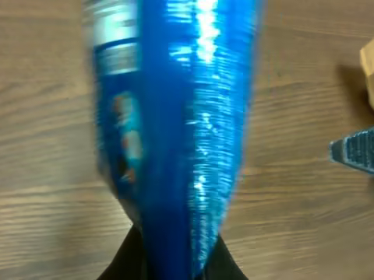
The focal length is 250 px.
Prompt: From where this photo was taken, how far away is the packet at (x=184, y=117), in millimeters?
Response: approximately 68 mm

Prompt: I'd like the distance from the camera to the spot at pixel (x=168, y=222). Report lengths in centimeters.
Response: approximately 6.3 cm

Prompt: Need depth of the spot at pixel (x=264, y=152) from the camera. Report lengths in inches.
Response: approximately 13.7 in

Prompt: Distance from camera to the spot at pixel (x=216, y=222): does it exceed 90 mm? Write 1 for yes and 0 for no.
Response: 0

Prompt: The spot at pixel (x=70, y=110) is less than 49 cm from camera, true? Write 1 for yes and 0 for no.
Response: 1

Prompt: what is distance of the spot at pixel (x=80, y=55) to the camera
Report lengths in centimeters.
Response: approximately 30.1 cm

